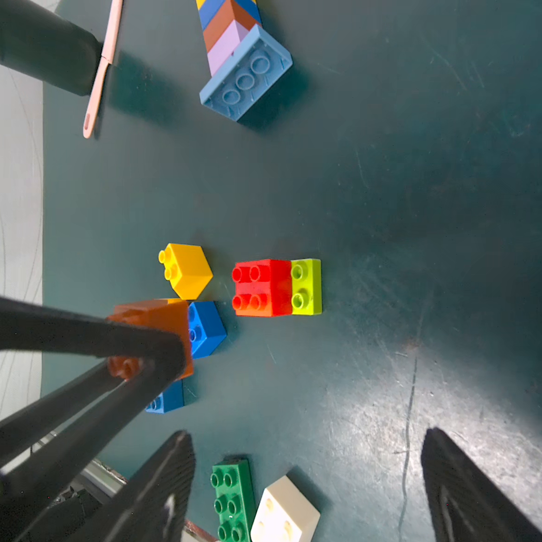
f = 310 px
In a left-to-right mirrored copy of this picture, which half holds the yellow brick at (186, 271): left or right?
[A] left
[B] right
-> [B]
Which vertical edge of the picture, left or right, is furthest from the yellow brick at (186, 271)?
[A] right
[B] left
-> [A]
